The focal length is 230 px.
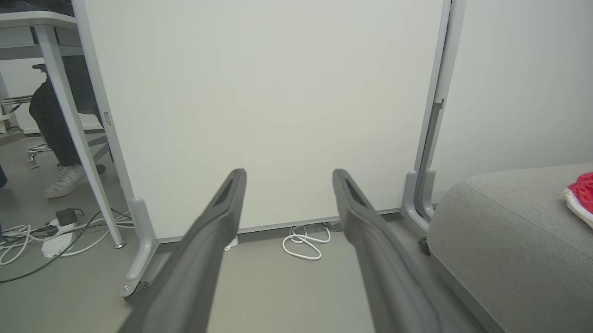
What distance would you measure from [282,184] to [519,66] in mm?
933

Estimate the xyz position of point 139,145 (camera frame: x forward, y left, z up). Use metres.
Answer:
(0.651, 0.458, 0.041)

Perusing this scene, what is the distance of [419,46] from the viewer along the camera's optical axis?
68.6 centimetres

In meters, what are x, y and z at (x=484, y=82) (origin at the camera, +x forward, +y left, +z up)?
(0.768, -0.652, 0.270)

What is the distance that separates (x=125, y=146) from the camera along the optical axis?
64.5cm

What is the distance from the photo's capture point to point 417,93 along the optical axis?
2.443 ft

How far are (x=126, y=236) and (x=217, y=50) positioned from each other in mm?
835

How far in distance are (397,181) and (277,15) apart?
692mm

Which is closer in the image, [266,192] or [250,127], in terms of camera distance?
[250,127]

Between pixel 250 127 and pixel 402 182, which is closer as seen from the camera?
pixel 250 127

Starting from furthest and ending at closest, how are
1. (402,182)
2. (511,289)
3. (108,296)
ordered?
(402,182)
(108,296)
(511,289)

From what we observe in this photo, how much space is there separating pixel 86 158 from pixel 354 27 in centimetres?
94.7

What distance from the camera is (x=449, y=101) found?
30.48 inches

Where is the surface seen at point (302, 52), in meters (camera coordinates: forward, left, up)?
(0.635, -0.017, 0.302)

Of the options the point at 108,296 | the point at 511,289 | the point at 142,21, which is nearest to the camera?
the point at 511,289

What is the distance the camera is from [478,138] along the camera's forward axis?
2.809ft

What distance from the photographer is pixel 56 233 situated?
88.8 cm

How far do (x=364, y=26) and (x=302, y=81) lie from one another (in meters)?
0.230

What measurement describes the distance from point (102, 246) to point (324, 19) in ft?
3.690

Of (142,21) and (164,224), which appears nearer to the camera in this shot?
(142,21)

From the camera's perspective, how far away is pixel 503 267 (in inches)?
16.95

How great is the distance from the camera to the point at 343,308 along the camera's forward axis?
24.21 inches

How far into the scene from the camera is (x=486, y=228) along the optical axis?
0.473 metres
